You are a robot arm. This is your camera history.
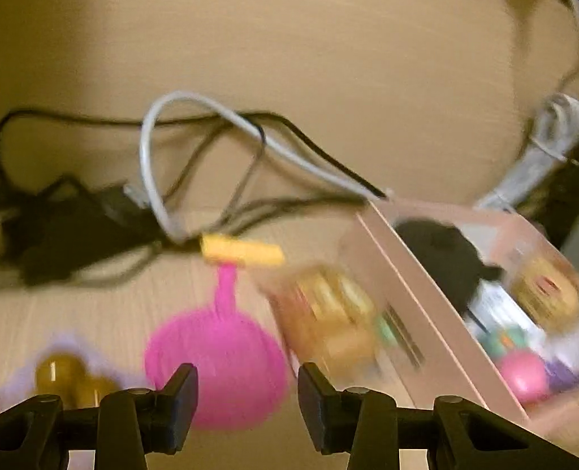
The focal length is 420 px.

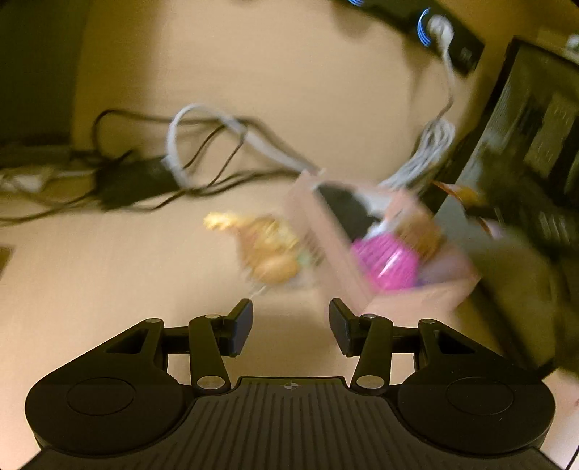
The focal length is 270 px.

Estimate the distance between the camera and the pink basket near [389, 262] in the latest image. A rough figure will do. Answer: 24 cm
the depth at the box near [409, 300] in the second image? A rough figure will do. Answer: 23 cm
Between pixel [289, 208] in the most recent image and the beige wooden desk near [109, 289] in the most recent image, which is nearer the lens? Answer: the beige wooden desk near [109, 289] in the most recent image
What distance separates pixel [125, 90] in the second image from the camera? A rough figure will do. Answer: 26 cm
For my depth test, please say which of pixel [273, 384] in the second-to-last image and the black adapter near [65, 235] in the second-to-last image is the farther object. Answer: the black adapter near [65, 235] in the second-to-last image
